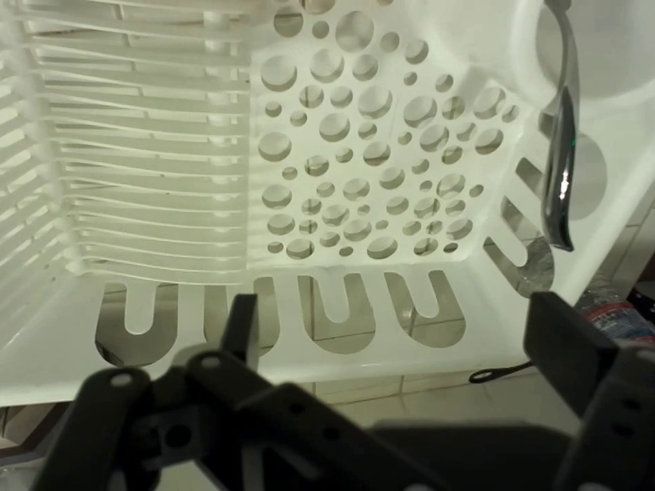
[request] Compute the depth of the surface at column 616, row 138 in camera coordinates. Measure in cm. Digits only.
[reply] 31.8
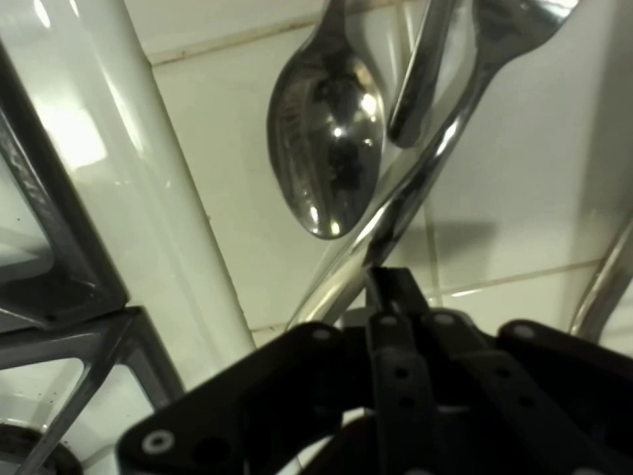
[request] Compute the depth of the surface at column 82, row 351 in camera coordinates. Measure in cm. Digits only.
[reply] 20.8
